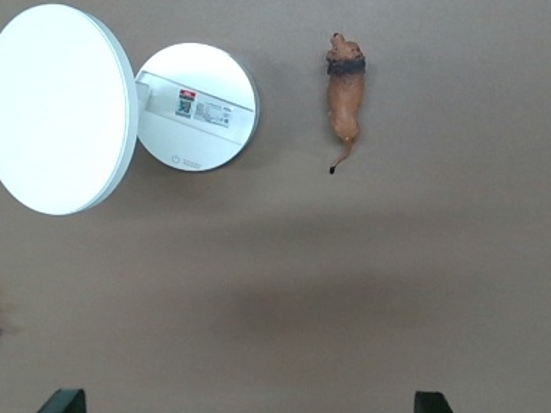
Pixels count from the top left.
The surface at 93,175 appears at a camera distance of 11.8 inches.
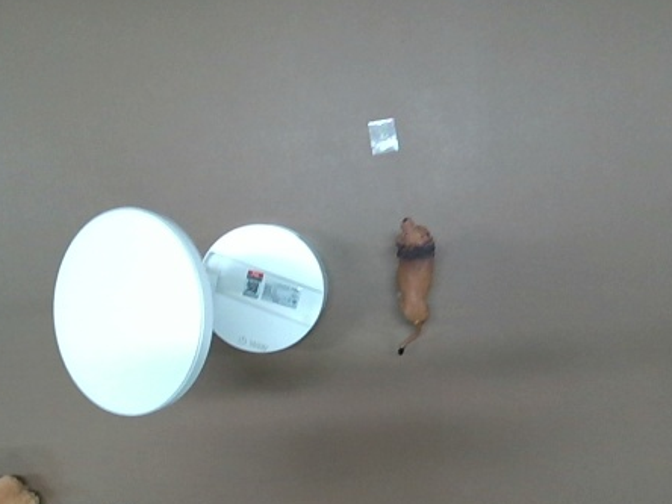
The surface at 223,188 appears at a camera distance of 22.3 inches.
